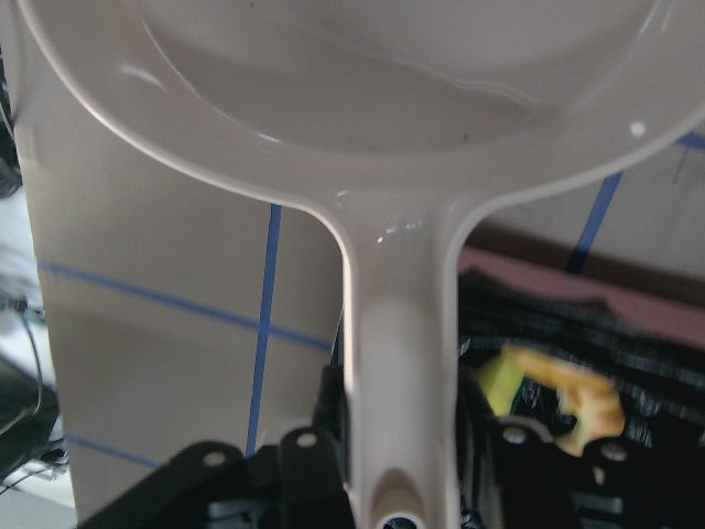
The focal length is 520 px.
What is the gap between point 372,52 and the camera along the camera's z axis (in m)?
0.20

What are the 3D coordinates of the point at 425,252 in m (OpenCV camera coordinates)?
(0.018, -0.003, 0.143)

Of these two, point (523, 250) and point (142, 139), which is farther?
point (523, 250)

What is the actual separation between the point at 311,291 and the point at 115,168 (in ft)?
0.67

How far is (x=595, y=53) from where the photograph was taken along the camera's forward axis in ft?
0.62

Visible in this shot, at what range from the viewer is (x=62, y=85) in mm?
422

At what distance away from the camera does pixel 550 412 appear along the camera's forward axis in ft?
1.33

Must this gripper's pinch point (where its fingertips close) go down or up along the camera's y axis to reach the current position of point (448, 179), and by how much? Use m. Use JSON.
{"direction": "up", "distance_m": 0.067}

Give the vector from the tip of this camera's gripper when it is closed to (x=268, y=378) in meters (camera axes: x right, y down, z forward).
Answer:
(-0.111, 0.085, 0.391)

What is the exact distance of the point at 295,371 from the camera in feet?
1.76

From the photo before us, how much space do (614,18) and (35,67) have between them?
0.43m

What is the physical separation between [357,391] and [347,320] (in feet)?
0.07

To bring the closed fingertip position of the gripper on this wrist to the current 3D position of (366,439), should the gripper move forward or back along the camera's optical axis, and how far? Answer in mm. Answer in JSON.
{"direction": "back", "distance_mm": 21}

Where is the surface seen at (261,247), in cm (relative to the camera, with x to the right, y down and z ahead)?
(-9.0, -1.4, 46.5)

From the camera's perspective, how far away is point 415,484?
137mm

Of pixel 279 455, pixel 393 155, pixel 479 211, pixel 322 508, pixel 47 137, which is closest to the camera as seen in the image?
pixel 322 508

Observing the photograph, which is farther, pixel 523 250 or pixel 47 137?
pixel 47 137

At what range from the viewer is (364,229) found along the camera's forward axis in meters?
0.14

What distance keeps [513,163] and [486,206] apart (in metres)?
0.04

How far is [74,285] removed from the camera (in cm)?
54.1

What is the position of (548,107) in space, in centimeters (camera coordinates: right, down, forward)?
(7.1, -5.9, 19.5)

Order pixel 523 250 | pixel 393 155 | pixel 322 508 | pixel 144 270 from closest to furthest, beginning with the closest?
pixel 322 508 → pixel 393 155 → pixel 523 250 → pixel 144 270

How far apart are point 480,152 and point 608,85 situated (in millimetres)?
51

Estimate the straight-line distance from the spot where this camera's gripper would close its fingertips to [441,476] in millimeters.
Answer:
31

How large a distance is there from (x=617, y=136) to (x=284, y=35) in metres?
0.13

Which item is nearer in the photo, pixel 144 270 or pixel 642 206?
pixel 642 206

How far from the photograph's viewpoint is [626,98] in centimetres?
17.9
